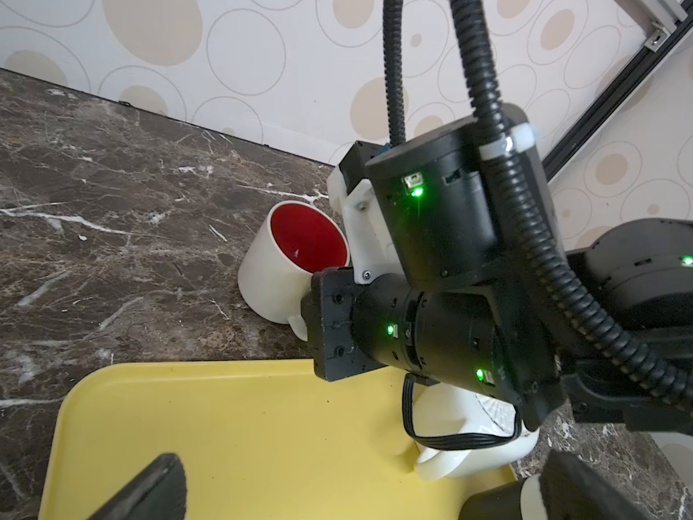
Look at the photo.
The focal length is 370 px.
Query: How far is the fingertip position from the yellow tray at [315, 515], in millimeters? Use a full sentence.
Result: Measured from the fingertips, the yellow tray at [315, 515] is 220 mm away.
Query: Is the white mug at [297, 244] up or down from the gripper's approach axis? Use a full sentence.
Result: In the end effector's frame, pointing straight at the white mug at [297, 244] requires the gripper to move down.
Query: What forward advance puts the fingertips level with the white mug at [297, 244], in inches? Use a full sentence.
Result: The forward distance from the fingertips along the approach axis to the white mug at [297, 244] is 11.7 in.
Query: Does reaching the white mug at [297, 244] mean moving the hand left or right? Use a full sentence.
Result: From the hand's current position, the white mug at [297, 244] is to the left.
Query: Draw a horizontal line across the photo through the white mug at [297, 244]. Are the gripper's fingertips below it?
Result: Yes.
